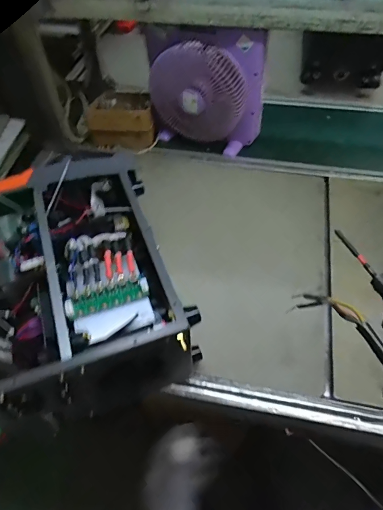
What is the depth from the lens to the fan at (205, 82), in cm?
99.2
